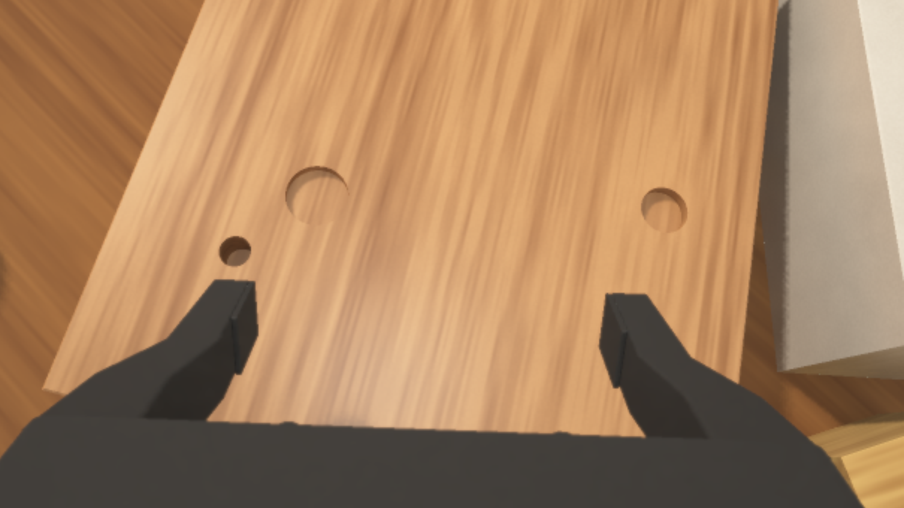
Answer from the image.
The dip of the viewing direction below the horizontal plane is 73 deg.
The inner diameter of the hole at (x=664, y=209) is 1.3 centimetres.
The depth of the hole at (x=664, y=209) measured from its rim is 0.4 centimetres.
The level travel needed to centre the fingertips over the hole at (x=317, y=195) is 4.5 centimetres.
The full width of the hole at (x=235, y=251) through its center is 0.8 centimetres.
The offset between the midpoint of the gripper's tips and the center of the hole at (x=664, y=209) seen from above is 7.6 centimetres.
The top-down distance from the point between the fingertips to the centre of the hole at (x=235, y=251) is 5.0 centimetres.
